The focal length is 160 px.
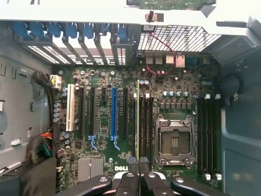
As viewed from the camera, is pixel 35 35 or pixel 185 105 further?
pixel 185 105

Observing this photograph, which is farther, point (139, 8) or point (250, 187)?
point (139, 8)

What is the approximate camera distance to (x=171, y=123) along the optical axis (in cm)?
30.5

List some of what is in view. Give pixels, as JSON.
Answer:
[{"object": "ram", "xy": [138, 119]}]

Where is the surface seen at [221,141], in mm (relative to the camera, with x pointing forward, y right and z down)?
(309, 177, 81)

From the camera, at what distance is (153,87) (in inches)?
12.34

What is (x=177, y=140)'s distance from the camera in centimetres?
30.6

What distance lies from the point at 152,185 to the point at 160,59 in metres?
0.251

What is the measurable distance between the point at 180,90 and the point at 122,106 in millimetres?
116

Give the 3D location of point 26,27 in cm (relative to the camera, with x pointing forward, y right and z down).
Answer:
(19.5, -12.7, -8.9)

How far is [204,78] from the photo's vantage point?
31.8cm

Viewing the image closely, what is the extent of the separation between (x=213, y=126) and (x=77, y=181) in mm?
278

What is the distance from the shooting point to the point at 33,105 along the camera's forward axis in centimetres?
25.2

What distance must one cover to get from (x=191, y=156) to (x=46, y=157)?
0.257 meters

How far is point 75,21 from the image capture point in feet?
0.540

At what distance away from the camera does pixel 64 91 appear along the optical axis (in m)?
0.300

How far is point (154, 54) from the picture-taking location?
0.964 feet
